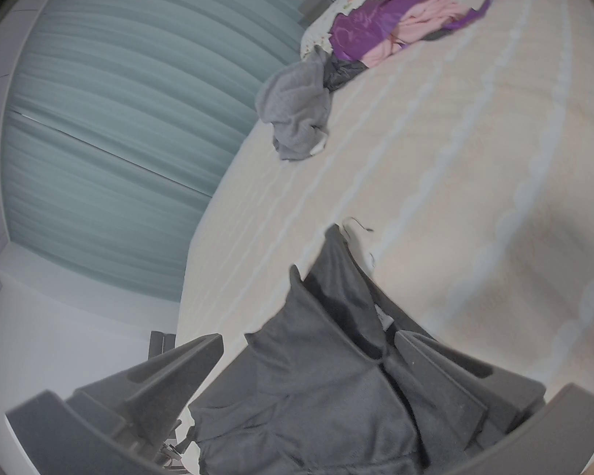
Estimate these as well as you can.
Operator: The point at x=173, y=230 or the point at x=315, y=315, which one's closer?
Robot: point at x=315, y=315
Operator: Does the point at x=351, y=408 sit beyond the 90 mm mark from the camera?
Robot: Yes.
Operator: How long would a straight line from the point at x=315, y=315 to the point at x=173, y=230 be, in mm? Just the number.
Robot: 1880
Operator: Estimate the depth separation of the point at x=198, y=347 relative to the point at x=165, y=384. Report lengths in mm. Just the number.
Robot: 24
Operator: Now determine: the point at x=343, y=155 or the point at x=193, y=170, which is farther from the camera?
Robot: point at x=193, y=170
